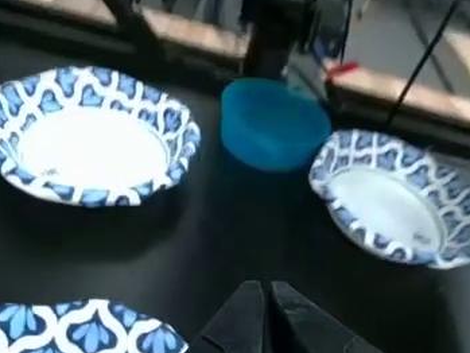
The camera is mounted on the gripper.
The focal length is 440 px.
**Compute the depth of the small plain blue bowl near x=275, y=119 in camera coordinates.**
48.0 cm.

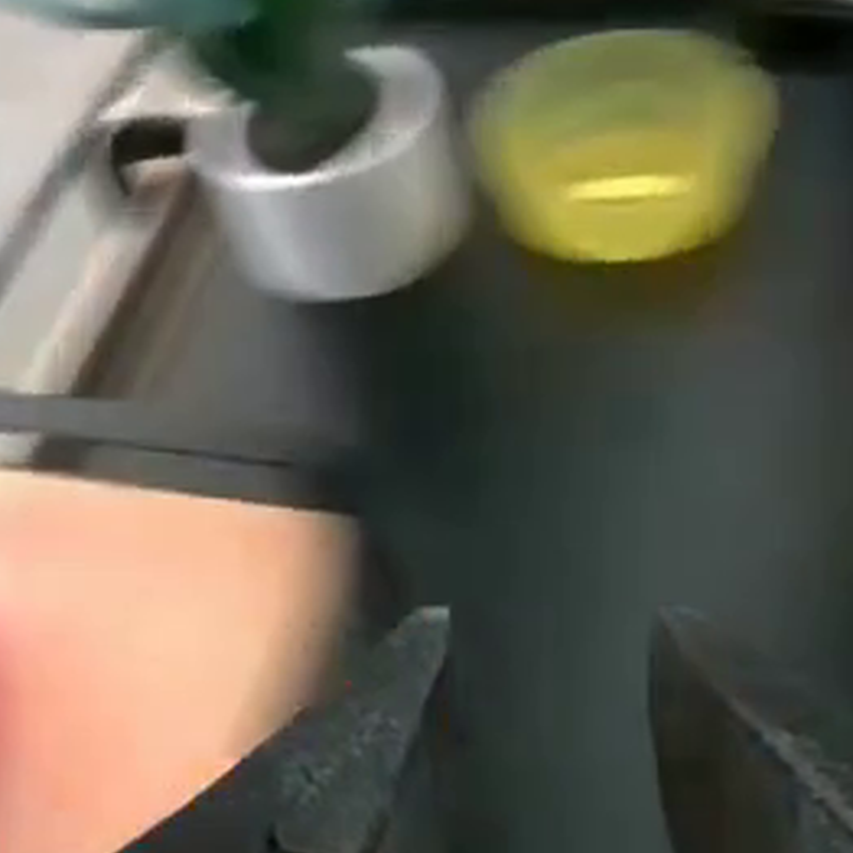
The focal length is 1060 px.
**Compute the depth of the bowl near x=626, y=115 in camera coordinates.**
49.9 cm.

